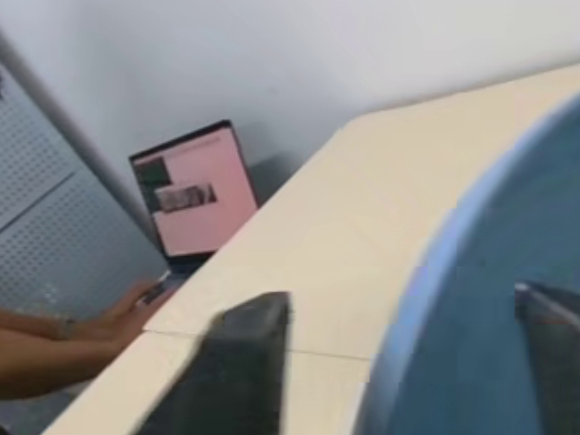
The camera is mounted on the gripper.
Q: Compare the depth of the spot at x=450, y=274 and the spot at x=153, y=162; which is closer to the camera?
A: the spot at x=450, y=274
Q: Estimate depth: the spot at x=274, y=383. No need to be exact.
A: 8 cm
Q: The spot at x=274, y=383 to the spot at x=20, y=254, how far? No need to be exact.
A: 130 cm
